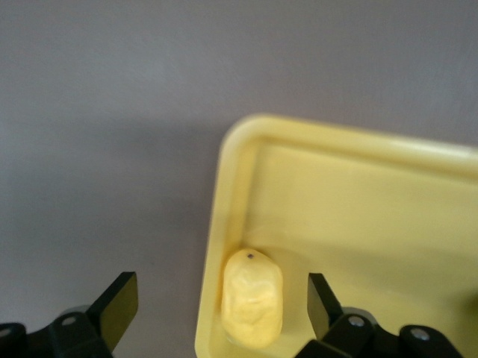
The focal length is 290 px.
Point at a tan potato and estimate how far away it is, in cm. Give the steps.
Position in the image: (254, 298)
Edges: (221, 299), (282, 299)
Size in pixels = 282 − 221 = 61 px
True size ≈ 5.6 cm
Depth = focal length × true size / size in pixels = 290 × 5.6 / 61 = 26.6 cm
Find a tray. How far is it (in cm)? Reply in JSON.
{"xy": [358, 186], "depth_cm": 25.5}
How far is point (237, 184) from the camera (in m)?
0.270
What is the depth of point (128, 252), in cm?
33.9
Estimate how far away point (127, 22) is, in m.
0.285
